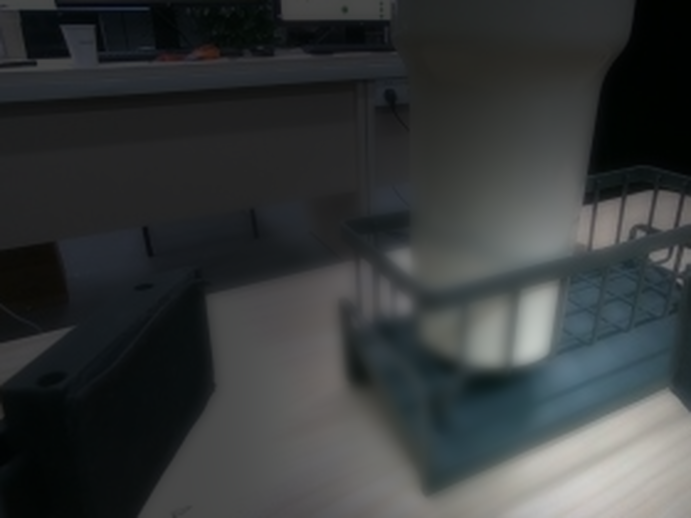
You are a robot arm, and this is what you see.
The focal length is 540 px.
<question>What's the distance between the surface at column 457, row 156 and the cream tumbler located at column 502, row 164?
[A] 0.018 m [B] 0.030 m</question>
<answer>A</answer>
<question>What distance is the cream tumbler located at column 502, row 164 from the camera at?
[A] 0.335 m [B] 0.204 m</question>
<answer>B</answer>
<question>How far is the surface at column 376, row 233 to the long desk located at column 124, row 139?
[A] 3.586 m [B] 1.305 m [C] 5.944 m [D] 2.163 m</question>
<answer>B</answer>
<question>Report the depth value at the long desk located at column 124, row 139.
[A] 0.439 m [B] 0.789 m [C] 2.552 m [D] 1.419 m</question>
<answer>D</answer>
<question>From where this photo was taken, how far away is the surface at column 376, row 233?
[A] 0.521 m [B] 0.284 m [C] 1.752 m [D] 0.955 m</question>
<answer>B</answer>
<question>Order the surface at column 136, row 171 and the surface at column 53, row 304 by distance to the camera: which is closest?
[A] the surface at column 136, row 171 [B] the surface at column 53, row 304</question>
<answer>A</answer>
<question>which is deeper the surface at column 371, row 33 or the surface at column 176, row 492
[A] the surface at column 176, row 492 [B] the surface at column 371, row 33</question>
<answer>B</answer>
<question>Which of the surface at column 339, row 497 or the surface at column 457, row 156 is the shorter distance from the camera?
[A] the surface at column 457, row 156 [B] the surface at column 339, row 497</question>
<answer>A</answer>
